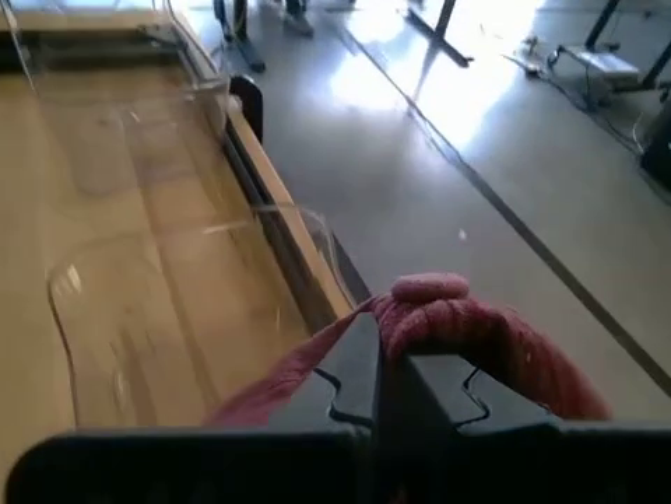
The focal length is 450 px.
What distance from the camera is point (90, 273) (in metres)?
0.384

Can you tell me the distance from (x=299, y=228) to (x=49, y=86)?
373 mm

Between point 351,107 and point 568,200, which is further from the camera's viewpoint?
point 351,107

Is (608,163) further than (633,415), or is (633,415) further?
(608,163)

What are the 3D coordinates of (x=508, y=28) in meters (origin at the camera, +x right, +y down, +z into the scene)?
(1.337, -1.724, 3.478)

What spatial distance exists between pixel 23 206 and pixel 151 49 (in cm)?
29.4

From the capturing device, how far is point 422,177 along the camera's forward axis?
2.057 m

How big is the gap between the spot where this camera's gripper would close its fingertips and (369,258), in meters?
1.552

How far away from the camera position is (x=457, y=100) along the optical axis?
2614 mm

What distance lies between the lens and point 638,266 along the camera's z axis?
73.07 inches

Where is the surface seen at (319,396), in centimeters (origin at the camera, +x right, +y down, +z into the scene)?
(-0.2, 2.1, 6.6)

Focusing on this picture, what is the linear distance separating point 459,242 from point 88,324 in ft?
5.217

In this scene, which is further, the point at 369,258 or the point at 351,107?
the point at 351,107

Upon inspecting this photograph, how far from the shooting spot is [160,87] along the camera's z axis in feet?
1.931

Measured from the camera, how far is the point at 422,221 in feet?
6.042

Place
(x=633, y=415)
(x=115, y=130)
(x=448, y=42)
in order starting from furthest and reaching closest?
1. (x=448, y=42)
2. (x=633, y=415)
3. (x=115, y=130)

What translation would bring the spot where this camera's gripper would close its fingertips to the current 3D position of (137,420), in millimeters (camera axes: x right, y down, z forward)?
(-148, 95, 201)

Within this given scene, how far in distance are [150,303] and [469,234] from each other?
161.6 cm

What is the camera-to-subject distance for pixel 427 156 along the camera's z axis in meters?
2.178

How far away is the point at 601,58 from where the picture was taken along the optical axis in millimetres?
3054

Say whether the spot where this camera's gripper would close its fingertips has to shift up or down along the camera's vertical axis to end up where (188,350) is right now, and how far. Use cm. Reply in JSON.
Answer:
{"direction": "down", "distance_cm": 5.6}

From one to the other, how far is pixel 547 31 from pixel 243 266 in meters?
3.915

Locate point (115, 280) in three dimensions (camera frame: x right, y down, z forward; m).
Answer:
(-0.184, 0.024, 0.384)

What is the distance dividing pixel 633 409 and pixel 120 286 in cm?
155.0

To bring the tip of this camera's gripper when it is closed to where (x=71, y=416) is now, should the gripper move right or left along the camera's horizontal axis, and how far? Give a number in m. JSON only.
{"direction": "left", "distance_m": 0.190}

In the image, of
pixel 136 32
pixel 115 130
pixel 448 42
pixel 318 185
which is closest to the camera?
pixel 115 130

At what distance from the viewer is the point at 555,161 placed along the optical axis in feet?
7.642
